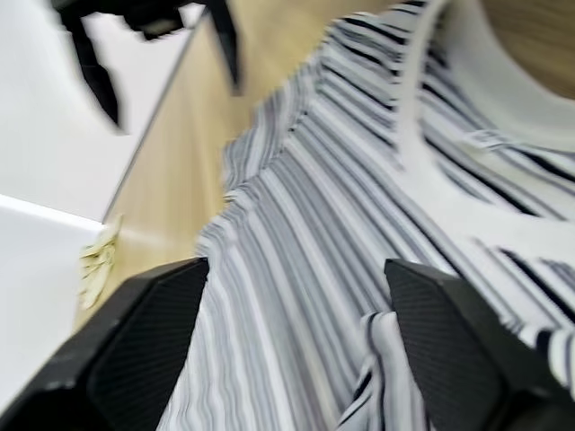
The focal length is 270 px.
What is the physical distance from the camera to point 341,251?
0.165 meters

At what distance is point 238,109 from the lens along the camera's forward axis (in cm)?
33.7

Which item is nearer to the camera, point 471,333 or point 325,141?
point 471,333

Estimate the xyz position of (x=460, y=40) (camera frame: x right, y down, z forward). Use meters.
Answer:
(0.091, -0.104, 0.146)

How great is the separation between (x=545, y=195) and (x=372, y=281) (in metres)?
0.080

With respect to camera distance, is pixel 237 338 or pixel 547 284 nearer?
pixel 547 284

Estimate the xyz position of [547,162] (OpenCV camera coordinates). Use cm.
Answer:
(10.1, -2.8, 10.6)

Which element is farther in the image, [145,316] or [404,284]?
[404,284]

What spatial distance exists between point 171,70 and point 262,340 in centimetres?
67.1

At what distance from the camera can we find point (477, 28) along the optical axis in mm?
142

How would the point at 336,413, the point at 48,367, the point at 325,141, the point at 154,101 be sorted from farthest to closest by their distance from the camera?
1. the point at 154,101
2. the point at 325,141
3. the point at 336,413
4. the point at 48,367

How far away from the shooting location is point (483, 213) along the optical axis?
0.387 ft

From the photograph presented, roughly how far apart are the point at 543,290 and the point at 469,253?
2.7cm

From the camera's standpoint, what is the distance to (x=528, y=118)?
115 millimetres

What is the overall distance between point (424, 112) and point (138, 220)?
1.757 feet

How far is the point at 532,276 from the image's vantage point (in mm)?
101

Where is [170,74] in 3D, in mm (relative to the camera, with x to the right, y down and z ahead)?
(-280, -370, 630)

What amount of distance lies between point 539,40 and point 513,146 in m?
0.053

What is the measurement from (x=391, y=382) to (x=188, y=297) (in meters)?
0.101

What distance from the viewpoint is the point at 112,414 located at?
2.06 inches

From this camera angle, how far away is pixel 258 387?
7.20 inches

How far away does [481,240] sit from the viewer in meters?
0.116

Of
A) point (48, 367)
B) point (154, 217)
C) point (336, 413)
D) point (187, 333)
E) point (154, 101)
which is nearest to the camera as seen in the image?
point (48, 367)
